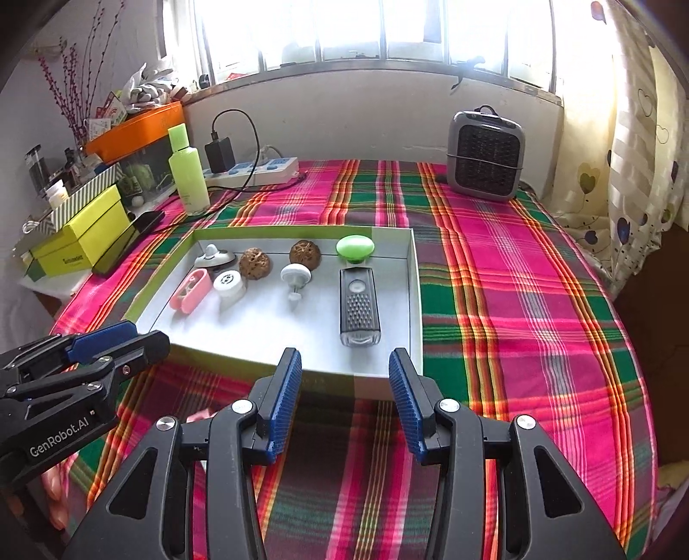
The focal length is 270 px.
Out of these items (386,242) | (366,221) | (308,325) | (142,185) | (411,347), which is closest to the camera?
(411,347)

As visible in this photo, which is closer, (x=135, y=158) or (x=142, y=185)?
(x=135, y=158)

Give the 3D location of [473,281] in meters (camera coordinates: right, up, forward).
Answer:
(0.123, 0.007, 0.228)

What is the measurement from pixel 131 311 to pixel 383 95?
1.906 ft

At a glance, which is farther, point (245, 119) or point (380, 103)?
point (245, 119)

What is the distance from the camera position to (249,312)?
220 millimetres

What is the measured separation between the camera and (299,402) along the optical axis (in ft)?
0.531

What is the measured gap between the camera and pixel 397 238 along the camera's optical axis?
0.240 m

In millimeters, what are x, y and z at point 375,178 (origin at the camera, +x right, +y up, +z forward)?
(56, 186, 416)

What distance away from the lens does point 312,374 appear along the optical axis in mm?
142

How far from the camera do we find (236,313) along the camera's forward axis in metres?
0.219

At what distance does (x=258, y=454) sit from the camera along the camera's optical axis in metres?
0.061

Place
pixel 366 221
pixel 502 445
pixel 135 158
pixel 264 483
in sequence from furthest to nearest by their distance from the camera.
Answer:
pixel 135 158 > pixel 366 221 > pixel 264 483 > pixel 502 445

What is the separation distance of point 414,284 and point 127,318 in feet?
0.814

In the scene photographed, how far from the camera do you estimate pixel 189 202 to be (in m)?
0.357

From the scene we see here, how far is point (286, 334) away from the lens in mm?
201

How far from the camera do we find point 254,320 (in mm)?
213

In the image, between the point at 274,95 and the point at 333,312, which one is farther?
the point at 274,95

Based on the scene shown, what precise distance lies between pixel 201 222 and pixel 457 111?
21.74 inches

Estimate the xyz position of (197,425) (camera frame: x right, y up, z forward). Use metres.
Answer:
(-0.045, -0.043, 0.066)

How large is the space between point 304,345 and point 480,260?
0.639ft

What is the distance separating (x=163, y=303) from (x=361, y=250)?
8.00 inches

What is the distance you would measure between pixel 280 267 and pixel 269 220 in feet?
0.344
